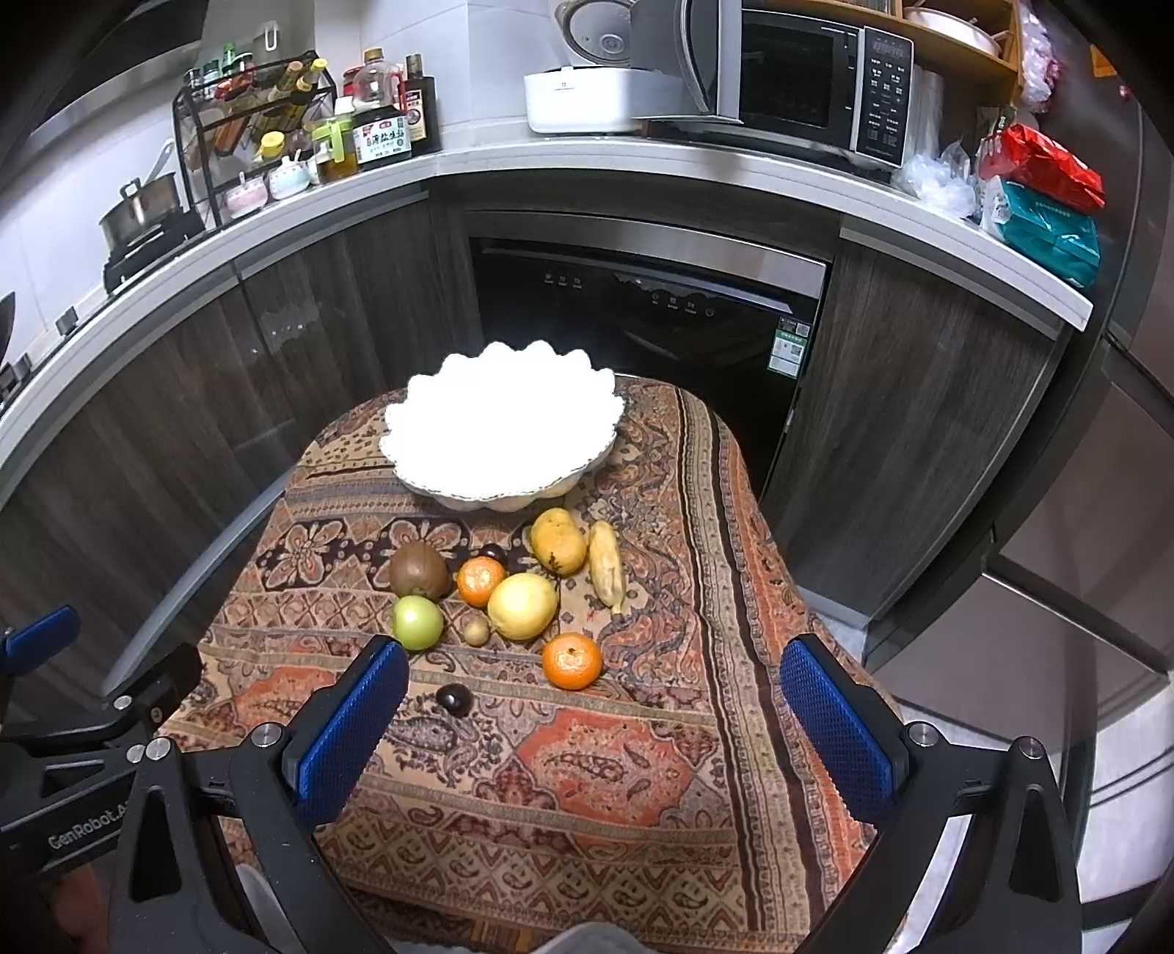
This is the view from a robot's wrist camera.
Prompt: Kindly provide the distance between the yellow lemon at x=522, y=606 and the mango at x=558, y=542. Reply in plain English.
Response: It comes to 7.8 cm.

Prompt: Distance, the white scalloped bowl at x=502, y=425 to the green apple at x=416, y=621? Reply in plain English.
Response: They're about 29.6 cm apart.

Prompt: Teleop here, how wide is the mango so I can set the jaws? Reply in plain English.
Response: 4.9 cm, roughly.

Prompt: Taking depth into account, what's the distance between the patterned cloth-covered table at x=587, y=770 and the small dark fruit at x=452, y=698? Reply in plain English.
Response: 12.0 cm

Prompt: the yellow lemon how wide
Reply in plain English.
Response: Looks like 5.5 cm.

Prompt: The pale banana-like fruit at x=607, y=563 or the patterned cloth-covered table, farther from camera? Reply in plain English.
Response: The more distant is the pale banana-like fruit.

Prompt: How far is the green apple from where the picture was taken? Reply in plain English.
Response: The camera is 35.0 cm from the green apple.

